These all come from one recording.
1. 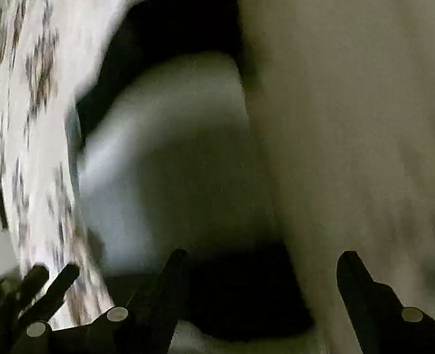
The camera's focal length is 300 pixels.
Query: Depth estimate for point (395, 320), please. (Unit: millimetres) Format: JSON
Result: {"value_mm": 59}
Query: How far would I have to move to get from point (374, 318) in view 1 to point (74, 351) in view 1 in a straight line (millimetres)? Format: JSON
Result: {"value_mm": 90}
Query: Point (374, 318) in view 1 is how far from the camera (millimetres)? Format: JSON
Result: {"value_mm": 63}
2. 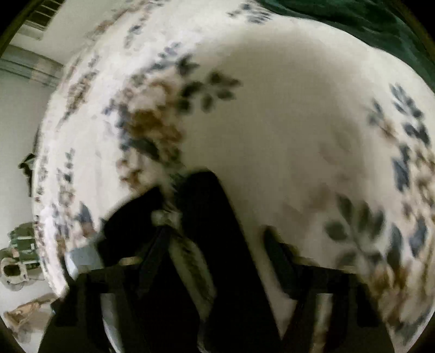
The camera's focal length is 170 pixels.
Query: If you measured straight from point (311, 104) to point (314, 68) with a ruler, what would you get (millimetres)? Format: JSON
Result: {"value_mm": 51}
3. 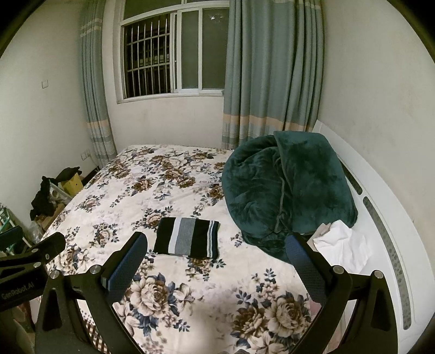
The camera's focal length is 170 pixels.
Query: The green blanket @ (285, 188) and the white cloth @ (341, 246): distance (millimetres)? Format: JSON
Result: {"value_mm": 452}
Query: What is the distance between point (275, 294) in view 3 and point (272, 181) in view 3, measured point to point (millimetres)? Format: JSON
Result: {"value_mm": 617}
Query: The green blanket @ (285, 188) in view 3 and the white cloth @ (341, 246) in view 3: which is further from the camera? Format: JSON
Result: {"value": "green blanket"}
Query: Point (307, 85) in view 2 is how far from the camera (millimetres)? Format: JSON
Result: {"value_mm": 120}
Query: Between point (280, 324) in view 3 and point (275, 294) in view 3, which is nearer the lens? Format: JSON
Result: {"value": "point (280, 324) in view 3"}
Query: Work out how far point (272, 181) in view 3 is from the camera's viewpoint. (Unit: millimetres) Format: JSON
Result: {"value_mm": 926}
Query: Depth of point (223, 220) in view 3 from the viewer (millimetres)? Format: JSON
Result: {"value_mm": 1006}
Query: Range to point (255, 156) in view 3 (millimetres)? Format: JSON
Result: {"value_mm": 1014}
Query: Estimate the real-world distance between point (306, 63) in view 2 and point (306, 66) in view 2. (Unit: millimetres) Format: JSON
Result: {"value_mm": 5}
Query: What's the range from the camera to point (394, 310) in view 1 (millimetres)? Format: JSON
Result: {"value_mm": 63}
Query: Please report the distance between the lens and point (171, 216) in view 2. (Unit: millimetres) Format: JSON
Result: {"value_mm": 169}
